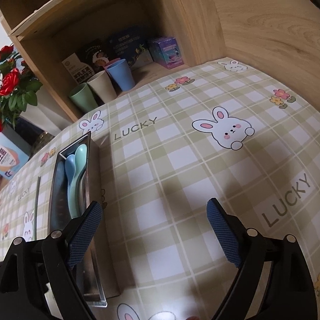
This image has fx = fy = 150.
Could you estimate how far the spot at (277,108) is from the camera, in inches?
8.1 in from the camera.

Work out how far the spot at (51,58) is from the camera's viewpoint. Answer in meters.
That's 0.331 m.

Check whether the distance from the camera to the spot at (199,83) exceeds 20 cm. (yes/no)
Yes

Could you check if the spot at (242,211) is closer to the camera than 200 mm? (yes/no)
Yes

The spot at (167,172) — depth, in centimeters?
Approximately 20.6 cm.

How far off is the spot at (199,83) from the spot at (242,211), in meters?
The distance is about 0.297 m.

